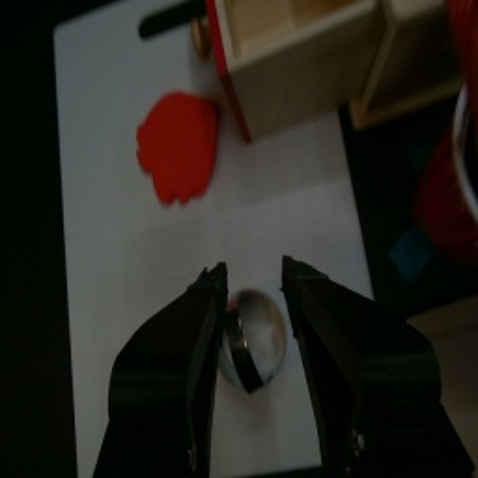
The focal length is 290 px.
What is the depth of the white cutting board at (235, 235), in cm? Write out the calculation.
Actual span ≈ 26.3 cm
Endpoints: (66, 245), (359, 229)
Span in pixels = √((359 - 66)² + (245 - 229)²) = 293 px
Distance from the camera = focal length × actual span / span in pixels = 290 × 26.3 / 293 = 26.0 cm
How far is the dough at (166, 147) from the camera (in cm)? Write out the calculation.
Actual span ≈ 7.3 cm
Endpoints: (139, 145), (216, 151)
Span in pixels = √((216 - 139)² + (151 - 145)²) = 77 px
Distance from the camera = focal length × actual span / span in pixels = 290 × 7.3 / 77 = 27.5 cm
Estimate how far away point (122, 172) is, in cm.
27.3
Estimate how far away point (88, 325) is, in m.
0.260
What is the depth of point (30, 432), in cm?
25.8
